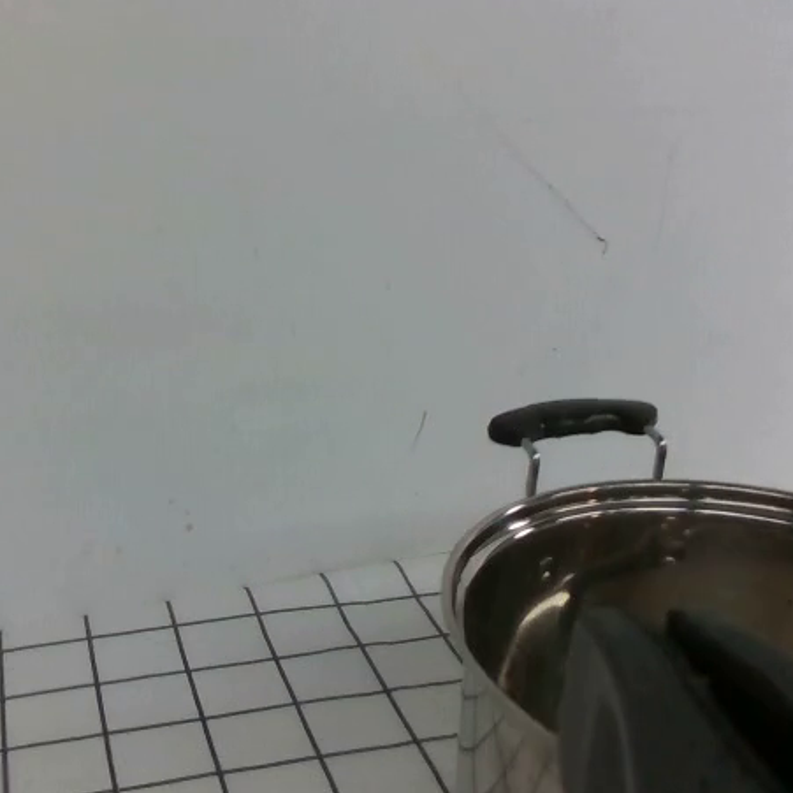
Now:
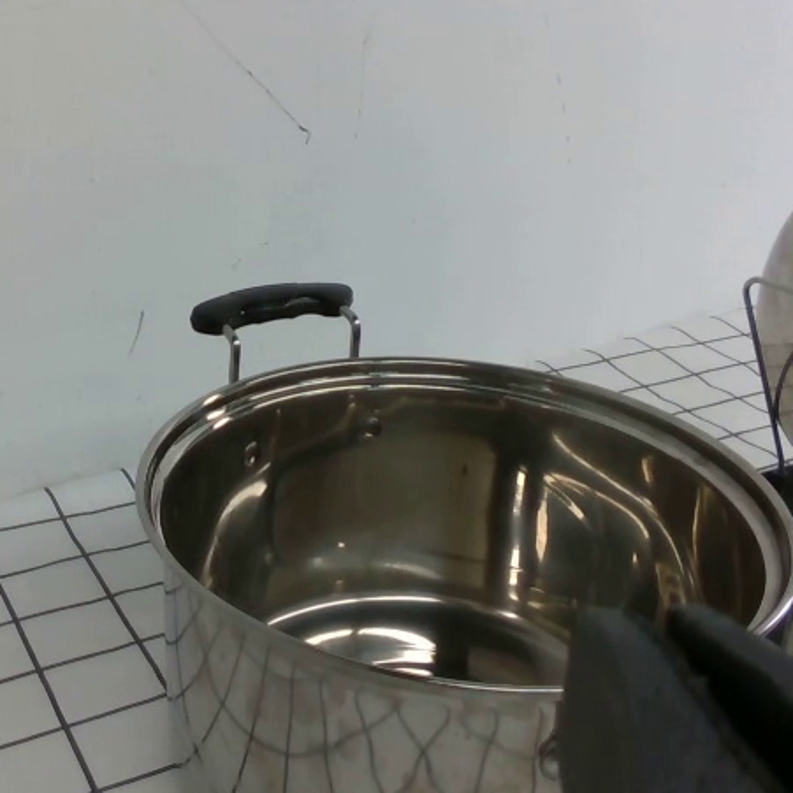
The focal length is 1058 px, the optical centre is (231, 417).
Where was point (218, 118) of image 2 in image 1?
[520, 228]
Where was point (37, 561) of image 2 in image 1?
[315, 646]
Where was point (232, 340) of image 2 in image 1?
[532, 453]
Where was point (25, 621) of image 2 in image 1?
[305, 705]
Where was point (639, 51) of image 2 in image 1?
out of view
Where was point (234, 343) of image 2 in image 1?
[534, 457]
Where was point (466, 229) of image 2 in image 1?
[771, 343]
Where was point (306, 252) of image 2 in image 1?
[598, 359]
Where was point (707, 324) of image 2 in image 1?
out of view
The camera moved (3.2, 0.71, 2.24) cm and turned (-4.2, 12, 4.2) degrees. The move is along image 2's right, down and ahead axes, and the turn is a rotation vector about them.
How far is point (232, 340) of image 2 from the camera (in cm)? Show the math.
Same point in image 1: (532, 453)
Lens distortion: small
With the camera's turn undone = (532, 453) rotated by (4.2, -12, -4.2) degrees = (302, 362)
Parallax in x = 302 - 232 = 70 px
Pixels from centre = 302 - 231 = 71 px
Depth = (focal length · move right - pixels from centre · move ahead) / parallax = (1058 · 3.2 - 71 · 2.24) / 70 = (3385.6 - 159.04) / 70 = 3226.56 / 70 = 46.1 cm
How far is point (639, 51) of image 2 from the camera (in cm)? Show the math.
Same point in image 1: out of view, so can't triangulate
Depth ≈ 73.4 cm
